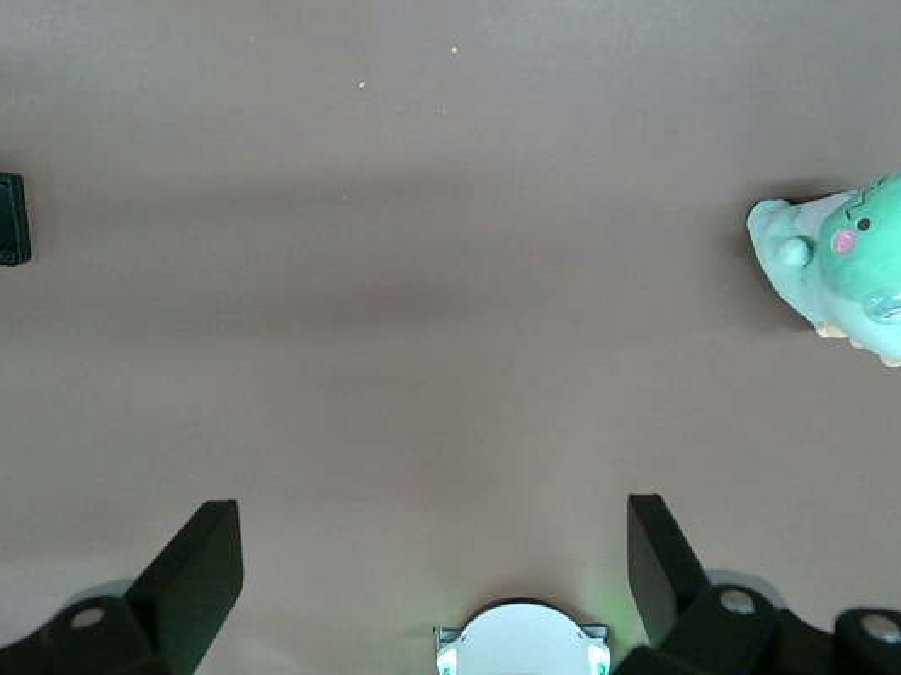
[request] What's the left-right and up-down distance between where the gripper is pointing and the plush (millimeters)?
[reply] Right by 271 millimeters and up by 33 millimeters.
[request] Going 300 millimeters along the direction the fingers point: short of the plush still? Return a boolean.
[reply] False
